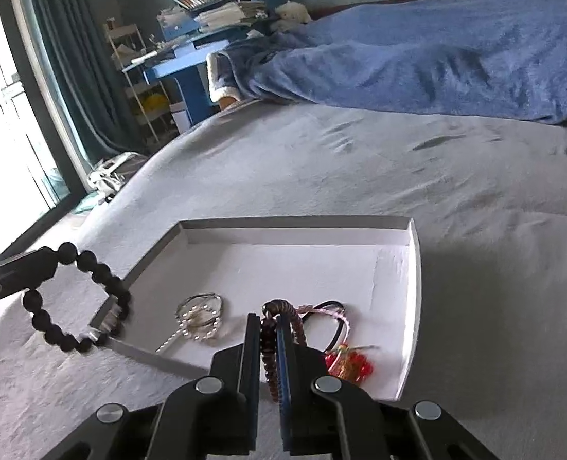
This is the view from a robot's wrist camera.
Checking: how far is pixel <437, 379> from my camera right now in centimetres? 19.2 cm.
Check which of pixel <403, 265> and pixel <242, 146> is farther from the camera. Pixel <242, 146>.
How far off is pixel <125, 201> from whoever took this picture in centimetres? 59.3 cm.
